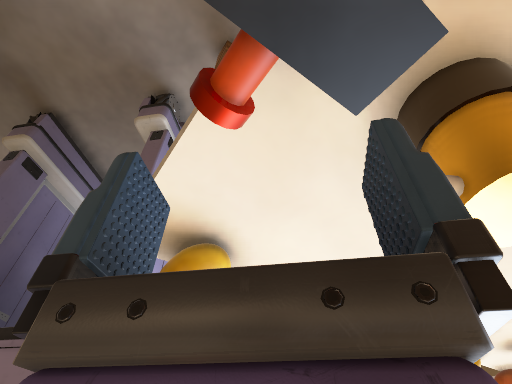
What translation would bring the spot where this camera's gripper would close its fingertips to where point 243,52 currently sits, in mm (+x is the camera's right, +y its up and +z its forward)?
(-7, 70, 37)

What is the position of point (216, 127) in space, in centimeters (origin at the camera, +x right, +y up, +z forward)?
(-4.0, 6.5, 29.5)

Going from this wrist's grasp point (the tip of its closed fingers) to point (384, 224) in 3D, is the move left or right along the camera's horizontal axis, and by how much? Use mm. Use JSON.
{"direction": "right", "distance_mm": 46}

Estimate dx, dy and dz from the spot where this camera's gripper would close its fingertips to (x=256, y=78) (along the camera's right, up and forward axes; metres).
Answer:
(0.000, 0.060, 0.048)

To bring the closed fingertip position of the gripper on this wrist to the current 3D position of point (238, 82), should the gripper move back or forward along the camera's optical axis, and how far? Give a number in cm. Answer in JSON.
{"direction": "forward", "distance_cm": 4.8}

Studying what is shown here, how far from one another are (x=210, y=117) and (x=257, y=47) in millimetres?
51

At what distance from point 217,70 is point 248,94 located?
0.024 metres

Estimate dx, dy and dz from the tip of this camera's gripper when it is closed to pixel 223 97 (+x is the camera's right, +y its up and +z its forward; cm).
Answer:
(-2.1, 5.0, 5.5)

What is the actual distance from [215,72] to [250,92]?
25 millimetres

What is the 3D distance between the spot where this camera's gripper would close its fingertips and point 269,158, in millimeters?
195

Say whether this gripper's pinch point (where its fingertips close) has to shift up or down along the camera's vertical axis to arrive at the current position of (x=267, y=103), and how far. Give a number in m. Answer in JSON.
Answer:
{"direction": "up", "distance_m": 0.074}

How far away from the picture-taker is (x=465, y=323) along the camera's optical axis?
0.174 ft

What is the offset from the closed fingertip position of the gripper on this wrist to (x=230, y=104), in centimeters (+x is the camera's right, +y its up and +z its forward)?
(-1.6, 4.7, 5.7)

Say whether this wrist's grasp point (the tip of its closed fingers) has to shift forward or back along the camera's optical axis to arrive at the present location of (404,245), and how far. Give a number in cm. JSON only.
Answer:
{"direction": "back", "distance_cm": 4.2}

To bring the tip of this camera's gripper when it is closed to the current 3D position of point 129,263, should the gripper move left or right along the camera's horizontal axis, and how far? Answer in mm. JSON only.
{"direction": "left", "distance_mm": 47}

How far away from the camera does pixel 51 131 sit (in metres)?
1.049

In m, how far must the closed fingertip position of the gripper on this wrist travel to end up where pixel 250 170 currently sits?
0.207

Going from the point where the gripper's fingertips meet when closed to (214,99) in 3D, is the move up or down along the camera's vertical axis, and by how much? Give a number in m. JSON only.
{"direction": "up", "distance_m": 0.047}

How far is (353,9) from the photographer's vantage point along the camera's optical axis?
0.402 feet

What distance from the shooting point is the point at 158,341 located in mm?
60
